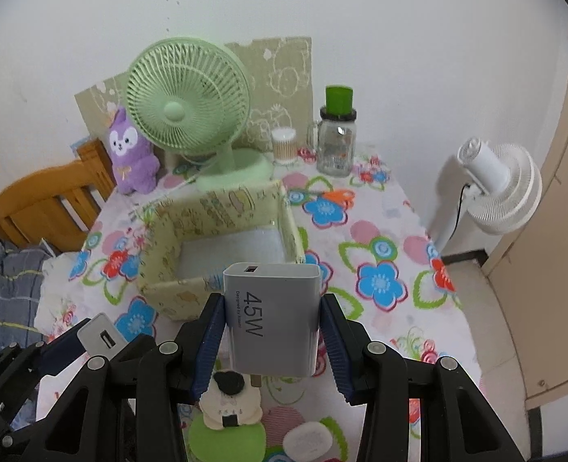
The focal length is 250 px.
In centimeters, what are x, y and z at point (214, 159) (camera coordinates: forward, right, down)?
(56.2, -16.3, -17.1)

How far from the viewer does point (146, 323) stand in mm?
315

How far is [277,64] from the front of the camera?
1.507ft

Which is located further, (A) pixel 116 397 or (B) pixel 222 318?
(B) pixel 222 318

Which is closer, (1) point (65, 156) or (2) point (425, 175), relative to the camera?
(1) point (65, 156)

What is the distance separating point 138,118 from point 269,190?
0.249 metres

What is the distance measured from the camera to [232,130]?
0.372 meters

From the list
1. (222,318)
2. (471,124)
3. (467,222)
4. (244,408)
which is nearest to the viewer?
(222,318)

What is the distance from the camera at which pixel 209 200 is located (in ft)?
1.171

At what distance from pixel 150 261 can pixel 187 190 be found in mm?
276

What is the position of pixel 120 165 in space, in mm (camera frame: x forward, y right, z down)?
(477, -377, -155)

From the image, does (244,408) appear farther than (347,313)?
No

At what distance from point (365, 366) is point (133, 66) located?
1.416 ft

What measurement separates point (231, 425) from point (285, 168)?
0.496 m

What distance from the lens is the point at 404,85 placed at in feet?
1.632

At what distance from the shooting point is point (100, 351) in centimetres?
10.2

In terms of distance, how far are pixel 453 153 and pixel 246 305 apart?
82.8 centimetres

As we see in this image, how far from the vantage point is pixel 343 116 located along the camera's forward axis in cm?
42.2

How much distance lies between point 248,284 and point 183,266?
0.300 m

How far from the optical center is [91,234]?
0.454m

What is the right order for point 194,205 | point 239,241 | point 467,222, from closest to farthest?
point 194,205, point 239,241, point 467,222

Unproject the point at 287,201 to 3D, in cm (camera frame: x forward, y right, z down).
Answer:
(33.0, 0.5, -3.9)

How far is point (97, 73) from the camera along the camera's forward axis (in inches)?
15.07
